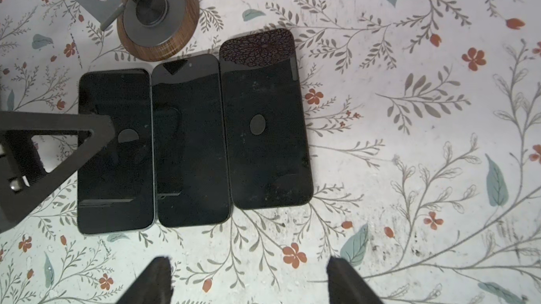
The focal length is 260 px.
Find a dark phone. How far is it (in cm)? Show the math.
Location: (115, 177)
Opposite edges: (111, 70), (117, 231)
Size in the image = √((117 − 111)² + (231 − 70)²) = 161 px
Real size ≈ 15.0 cm
Depth = focal length × real size ÷ size in the image = 260 × 15.0 ÷ 161 = 24.2 cm
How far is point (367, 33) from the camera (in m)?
0.231
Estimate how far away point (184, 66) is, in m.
0.256
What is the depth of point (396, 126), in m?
0.214
